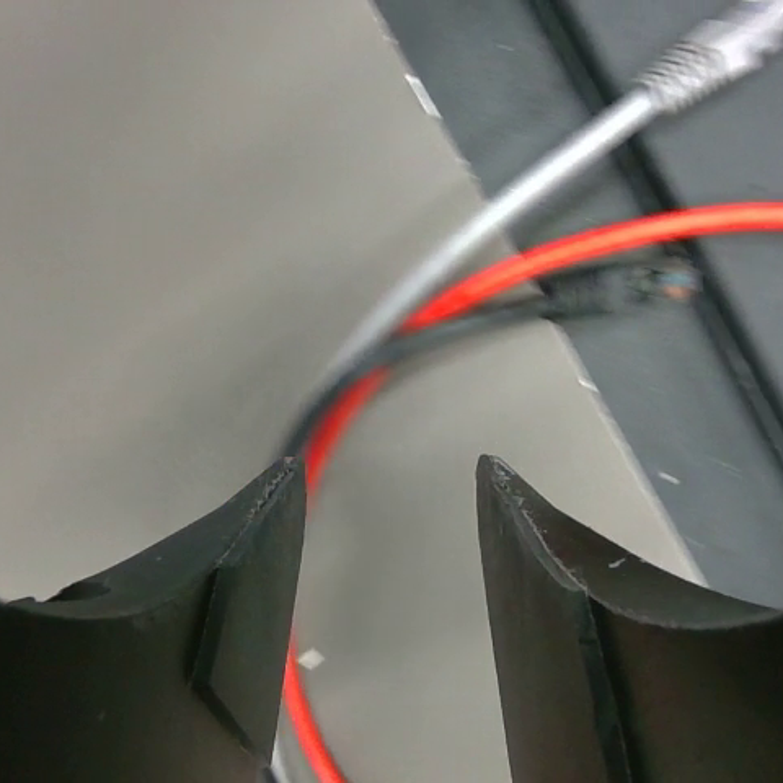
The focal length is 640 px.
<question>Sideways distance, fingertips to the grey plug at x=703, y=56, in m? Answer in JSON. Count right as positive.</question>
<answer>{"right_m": 0.075}</answer>
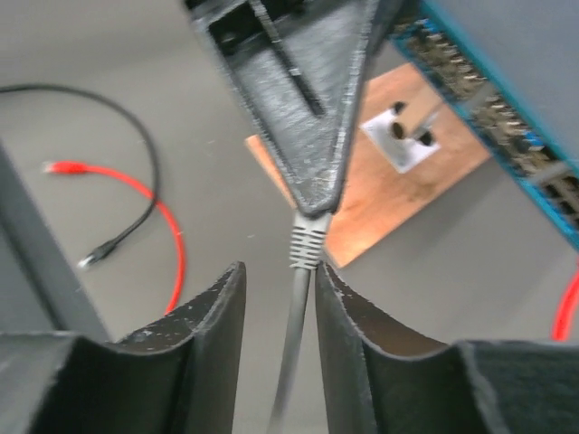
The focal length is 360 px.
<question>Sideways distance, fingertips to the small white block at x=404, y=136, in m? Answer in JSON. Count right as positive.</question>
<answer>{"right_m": 0.166}</answer>
